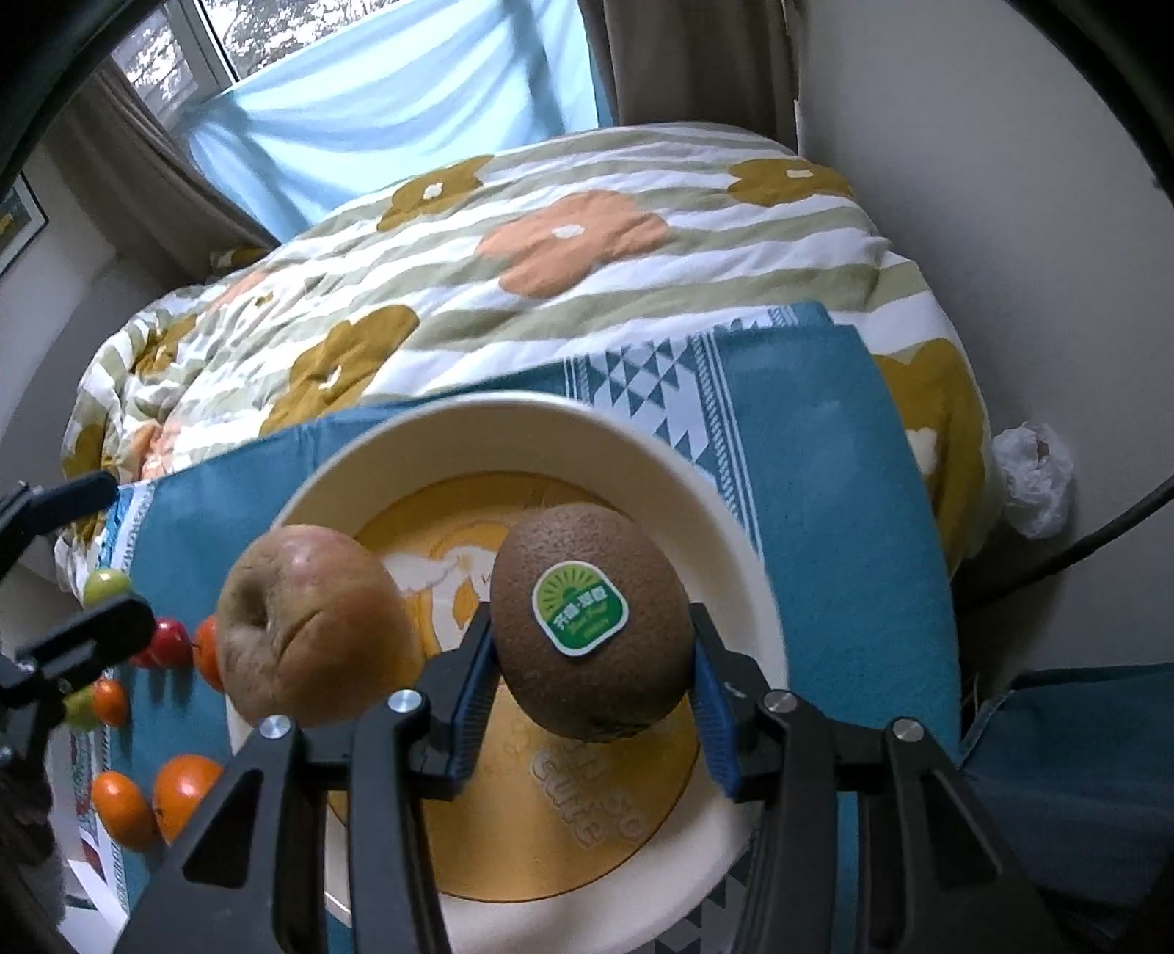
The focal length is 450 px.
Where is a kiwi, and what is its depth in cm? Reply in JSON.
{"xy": [613, 680], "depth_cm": 9.1}
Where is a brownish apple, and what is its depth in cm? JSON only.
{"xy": [315, 634], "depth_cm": 9.2}
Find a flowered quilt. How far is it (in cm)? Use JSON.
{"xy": [475, 269], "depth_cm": 58.4}
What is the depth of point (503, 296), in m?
0.55
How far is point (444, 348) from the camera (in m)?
0.53
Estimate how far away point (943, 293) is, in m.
0.55
